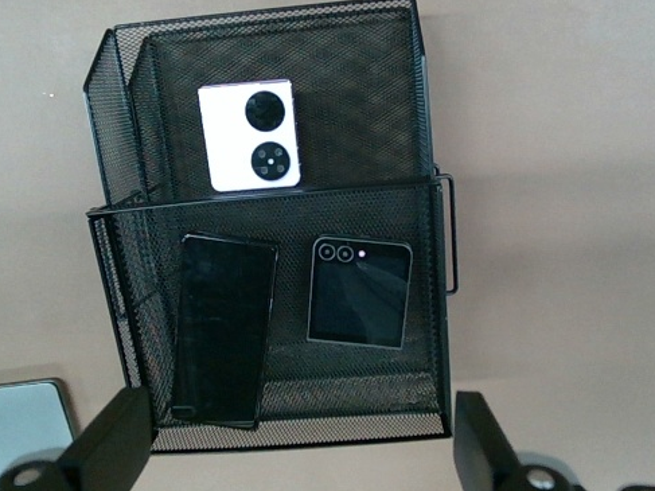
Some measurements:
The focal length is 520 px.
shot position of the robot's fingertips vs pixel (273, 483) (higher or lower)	higher
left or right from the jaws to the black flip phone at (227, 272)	left
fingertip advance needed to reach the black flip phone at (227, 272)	228 millimetres
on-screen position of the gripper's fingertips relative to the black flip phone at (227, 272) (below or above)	below
